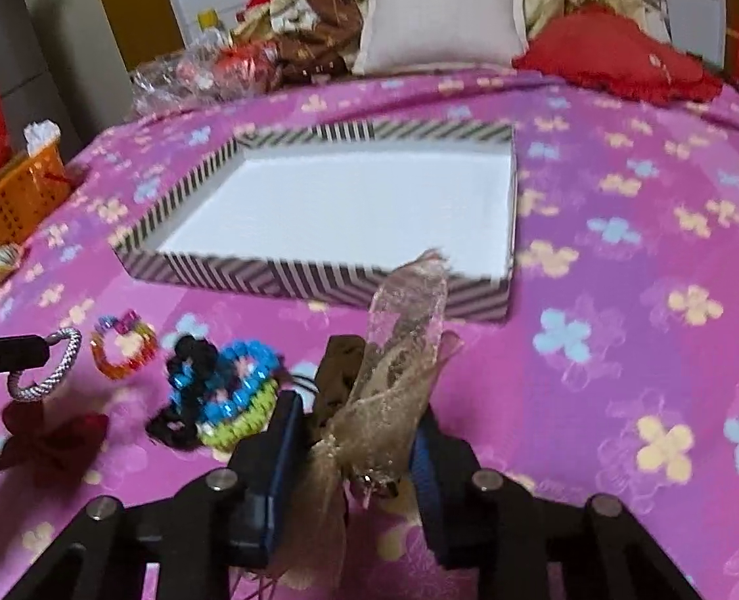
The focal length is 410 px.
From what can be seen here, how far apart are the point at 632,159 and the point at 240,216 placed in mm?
418

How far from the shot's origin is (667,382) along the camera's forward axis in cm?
17.7

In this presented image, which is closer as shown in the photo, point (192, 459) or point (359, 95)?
point (192, 459)

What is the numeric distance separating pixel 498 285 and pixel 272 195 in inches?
10.56

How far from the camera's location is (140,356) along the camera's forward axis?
0.840ft

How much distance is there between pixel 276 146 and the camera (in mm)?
446

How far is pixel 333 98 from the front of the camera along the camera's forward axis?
0.60 m

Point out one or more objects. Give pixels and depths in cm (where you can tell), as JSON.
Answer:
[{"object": "orange basket", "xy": [4, 198]}, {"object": "gauzy bow", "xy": [399, 349], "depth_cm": 11.5}, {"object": "dark red bow", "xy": [50, 442], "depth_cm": 20.8}]

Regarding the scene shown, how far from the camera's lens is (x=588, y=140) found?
1.275 feet

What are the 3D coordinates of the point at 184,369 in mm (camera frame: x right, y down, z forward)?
(-110, 42, 220)

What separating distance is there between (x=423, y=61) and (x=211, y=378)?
2.775ft

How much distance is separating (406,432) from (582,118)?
504 mm

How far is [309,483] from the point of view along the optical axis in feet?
0.35

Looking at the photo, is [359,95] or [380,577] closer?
[380,577]

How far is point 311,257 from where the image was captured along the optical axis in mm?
307

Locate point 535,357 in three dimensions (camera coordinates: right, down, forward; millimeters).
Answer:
(92, 32, 210)

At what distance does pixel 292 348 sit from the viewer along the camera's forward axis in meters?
0.24

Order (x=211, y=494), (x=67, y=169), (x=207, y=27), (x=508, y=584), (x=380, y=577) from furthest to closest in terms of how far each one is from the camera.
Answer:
(x=207, y=27) → (x=67, y=169) → (x=380, y=577) → (x=211, y=494) → (x=508, y=584)
